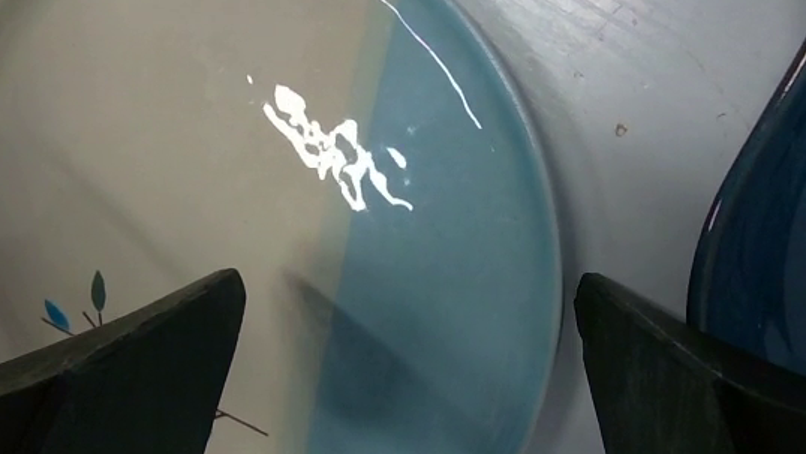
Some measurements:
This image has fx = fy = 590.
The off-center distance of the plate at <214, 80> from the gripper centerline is 58 millimetres left.
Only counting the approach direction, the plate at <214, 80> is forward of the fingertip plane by 57 millimetres.
